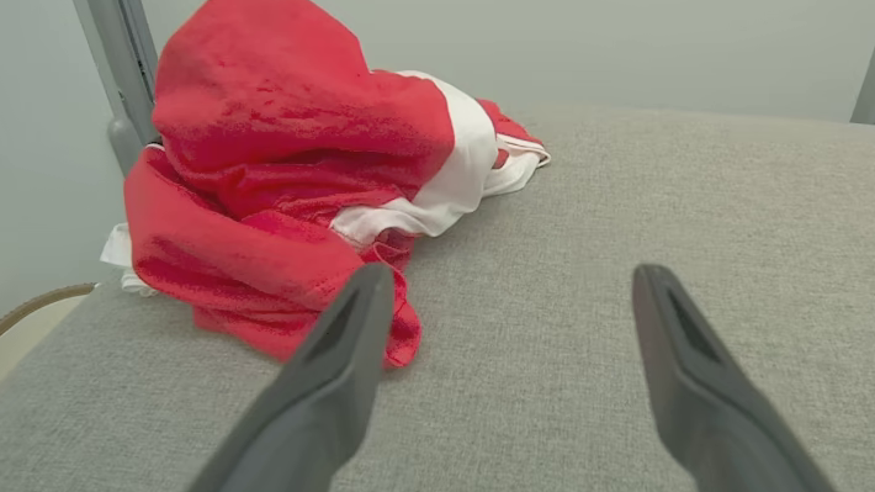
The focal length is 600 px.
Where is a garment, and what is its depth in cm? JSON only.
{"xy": [284, 159], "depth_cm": 27.6}
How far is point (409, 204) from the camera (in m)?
0.291
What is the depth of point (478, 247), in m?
0.324
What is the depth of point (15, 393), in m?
0.273
